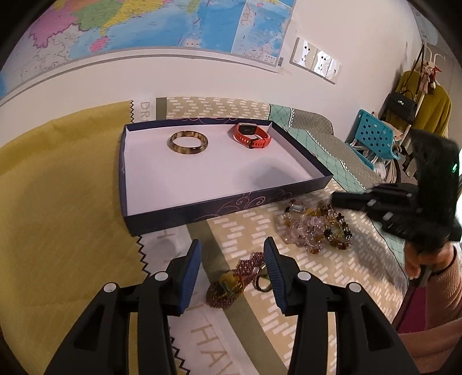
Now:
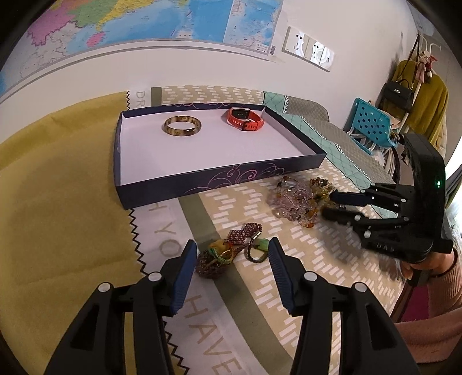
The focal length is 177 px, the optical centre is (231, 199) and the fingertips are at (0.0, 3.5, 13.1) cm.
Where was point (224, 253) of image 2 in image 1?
[235, 287]
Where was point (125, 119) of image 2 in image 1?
[129, 133]
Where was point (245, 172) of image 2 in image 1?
[254, 199]
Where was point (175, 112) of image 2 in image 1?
[181, 126]
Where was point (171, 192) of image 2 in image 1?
[179, 220]
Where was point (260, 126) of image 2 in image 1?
[267, 144]
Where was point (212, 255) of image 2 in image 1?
[223, 288]
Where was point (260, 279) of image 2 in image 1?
[267, 307]
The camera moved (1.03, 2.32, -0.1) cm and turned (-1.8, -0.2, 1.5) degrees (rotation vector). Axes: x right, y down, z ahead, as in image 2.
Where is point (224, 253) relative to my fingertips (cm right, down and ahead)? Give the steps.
In image 1: (235, 287)
Lens distortion: too large to triangulate
Estimated depth ≈ 12.9 cm
Right of the camera = (x − centre x) × depth ÷ focal length = (224 − 231) × 12.9 ÷ 177 = -0.5 cm
Down from the camera = (y − centre y) × depth ÷ focal length = (253 − 199) × 12.9 ÷ 177 = 3.9 cm
Offset = (right, down, depth) − fingertips = (-0.5, 3.9, 12.9) − (0.0, 3.5, 13.1) = (-0.5, 0.4, -0.2) cm
Between the fingers? yes
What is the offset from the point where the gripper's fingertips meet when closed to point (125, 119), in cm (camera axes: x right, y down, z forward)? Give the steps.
In image 1: (129, 133)
Lens distortion: too large to triangulate
Estimated depth ≈ 23.3 cm
Right of the camera ≈ -17.6 cm
Down from the camera ≈ -13.2 cm
Offset = (right, down, depth) − fingertips = (-17.6, -13.2, 23.3) − (0.0, 3.5, 13.1) = (-17.6, -16.7, 10.2) cm
Between the fingers? no
